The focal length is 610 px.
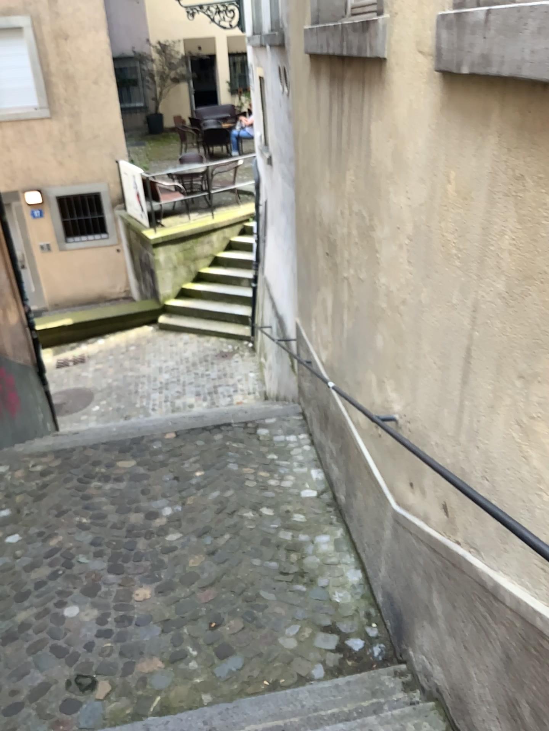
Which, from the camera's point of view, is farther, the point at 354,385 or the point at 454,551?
the point at 354,385

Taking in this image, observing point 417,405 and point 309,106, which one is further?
point 309,106

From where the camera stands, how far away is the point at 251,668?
2873mm

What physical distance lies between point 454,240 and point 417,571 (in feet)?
4.52

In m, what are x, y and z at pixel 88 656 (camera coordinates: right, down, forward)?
(-0.90, 1.46, 2.98)

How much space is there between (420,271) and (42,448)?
3644 mm

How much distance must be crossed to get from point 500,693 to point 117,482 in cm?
307

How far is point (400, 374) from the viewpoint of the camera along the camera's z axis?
2.45m

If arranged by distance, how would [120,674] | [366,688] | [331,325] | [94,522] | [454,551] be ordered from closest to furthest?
[454,551]
[366,688]
[120,674]
[331,325]
[94,522]

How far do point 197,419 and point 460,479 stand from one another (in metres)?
3.22

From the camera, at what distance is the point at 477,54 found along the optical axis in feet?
4.82

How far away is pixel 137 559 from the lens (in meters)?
3.58

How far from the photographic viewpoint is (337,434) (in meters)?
3.67

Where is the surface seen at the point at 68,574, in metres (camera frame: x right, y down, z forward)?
(-1.17, 1.24, 3.50)

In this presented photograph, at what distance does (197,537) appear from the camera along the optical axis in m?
3.73

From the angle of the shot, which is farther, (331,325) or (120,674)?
(331,325)

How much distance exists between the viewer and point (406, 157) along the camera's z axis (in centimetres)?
210

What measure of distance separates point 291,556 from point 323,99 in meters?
2.51

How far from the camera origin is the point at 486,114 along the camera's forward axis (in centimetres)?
150

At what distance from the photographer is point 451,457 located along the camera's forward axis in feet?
6.61

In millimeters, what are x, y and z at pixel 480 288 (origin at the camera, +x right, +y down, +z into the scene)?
(561, -187, 1662)

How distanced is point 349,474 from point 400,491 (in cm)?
83

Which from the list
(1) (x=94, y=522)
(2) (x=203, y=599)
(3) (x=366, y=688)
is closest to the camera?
(3) (x=366, y=688)
